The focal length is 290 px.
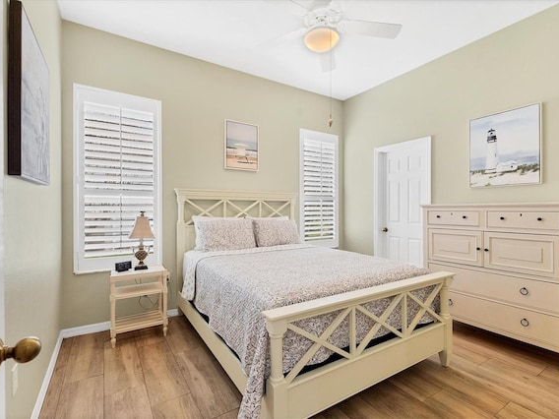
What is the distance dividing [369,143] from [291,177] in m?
1.30

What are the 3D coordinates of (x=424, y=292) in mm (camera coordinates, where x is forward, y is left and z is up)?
(2146, -1093, -627)

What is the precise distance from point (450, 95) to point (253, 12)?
2377 millimetres

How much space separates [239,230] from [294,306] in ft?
5.84

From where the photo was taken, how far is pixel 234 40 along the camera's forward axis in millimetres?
3082

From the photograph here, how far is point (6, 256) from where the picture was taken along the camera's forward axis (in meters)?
1.25

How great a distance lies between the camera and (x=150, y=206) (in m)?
3.19

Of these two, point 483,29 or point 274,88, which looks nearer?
point 483,29

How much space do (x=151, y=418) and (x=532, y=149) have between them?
3.73m

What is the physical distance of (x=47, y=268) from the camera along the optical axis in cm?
210

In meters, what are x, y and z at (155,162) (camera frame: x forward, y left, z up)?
(3.22, 1.37, 0.52)

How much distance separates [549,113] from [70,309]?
4.81 metres

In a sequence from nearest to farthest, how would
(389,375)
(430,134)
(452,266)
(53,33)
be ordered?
(389,375)
(53,33)
(452,266)
(430,134)

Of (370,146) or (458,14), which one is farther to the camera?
(370,146)

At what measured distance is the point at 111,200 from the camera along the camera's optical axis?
2.98 meters

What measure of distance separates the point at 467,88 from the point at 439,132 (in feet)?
1.73

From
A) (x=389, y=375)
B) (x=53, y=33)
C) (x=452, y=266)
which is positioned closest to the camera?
(x=389, y=375)

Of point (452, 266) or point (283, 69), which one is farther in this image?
point (283, 69)

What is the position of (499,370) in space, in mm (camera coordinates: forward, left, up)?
(2167, -1680, -1229)

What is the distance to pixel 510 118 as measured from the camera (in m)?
2.80

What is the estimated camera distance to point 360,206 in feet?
14.6

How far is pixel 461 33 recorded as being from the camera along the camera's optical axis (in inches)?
116

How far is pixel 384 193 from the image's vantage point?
13.9ft
